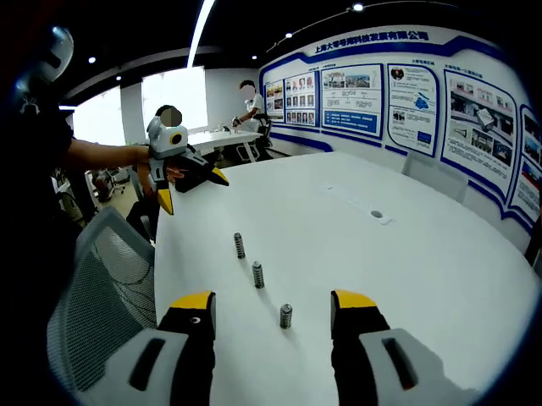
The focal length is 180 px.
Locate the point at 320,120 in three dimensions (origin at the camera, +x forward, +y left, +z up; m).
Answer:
(2.726, -0.795, 1.526)

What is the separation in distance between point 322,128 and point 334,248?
2899 millimetres

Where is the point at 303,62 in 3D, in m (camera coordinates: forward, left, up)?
(2.448, -0.546, 2.734)

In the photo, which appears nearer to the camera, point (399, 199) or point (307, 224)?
point (307, 224)

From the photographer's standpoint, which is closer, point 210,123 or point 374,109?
point 374,109

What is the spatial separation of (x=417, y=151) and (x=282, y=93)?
121.07 inches

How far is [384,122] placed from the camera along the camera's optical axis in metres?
1.73

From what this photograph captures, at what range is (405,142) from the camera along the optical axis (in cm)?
157.4

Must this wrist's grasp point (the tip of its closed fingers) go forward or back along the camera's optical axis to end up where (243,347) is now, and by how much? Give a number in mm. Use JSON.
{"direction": "forward", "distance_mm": 65}

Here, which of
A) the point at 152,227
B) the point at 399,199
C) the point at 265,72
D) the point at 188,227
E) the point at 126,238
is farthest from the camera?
the point at 265,72

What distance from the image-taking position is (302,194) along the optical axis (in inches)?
23.46

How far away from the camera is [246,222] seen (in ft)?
1.52

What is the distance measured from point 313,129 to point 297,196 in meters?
2.84

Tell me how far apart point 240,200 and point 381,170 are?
2.610 feet

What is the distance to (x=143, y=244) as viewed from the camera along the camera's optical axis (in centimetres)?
34.4

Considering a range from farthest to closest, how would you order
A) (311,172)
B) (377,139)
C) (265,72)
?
(265,72) → (377,139) → (311,172)

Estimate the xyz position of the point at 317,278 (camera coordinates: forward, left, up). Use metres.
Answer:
(0.299, -0.077, -0.125)

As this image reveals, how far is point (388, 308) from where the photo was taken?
0.22m

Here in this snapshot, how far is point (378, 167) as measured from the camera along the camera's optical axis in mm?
921

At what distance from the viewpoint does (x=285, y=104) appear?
3.41m

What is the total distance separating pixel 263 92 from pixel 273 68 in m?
0.82

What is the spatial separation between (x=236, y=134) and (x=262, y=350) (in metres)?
2.58

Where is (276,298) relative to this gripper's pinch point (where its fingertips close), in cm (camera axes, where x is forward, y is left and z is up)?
(14.2, 0.0, -8.4)

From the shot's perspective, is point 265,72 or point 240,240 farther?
point 265,72

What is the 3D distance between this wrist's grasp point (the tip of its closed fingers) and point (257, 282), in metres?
0.17

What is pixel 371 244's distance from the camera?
36.7 centimetres

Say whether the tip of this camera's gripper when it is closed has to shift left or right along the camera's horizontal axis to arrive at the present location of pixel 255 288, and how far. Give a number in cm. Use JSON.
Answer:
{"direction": "left", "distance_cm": 3.6}
